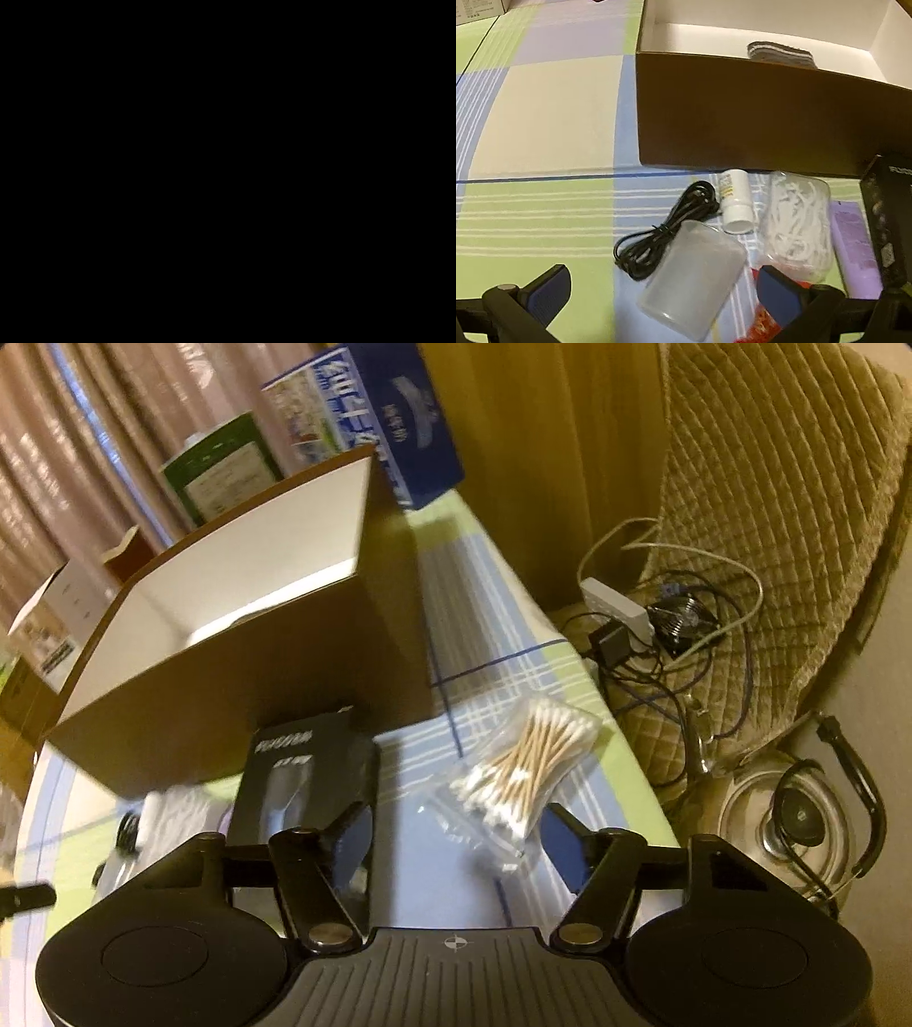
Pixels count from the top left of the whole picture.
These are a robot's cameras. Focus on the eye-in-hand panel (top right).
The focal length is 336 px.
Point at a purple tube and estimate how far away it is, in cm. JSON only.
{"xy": [855, 245], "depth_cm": 24.0}
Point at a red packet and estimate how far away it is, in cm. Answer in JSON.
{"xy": [758, 330], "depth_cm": 20.3}
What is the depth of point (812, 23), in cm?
39.8
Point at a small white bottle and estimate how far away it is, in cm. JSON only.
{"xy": [736, 200], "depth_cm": 25.8}
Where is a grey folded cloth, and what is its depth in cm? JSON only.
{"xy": [781, 54], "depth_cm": 36.2}
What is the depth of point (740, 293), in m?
0.240
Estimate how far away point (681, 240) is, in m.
0.255
